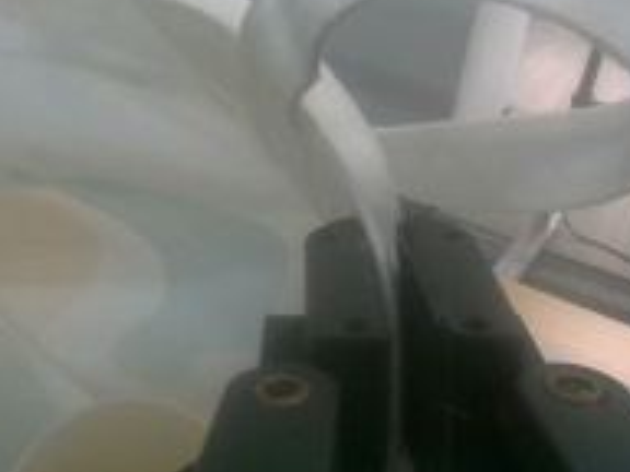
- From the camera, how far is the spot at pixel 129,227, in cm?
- 18.5 cm.
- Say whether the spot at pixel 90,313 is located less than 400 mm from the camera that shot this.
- Yes.
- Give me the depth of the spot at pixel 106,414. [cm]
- 16.2 cm.
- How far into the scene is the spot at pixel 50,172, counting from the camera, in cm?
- 18.9 cm.
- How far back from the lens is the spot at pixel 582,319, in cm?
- 53.0 cm.
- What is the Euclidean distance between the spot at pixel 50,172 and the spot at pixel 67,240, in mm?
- 20 mm.
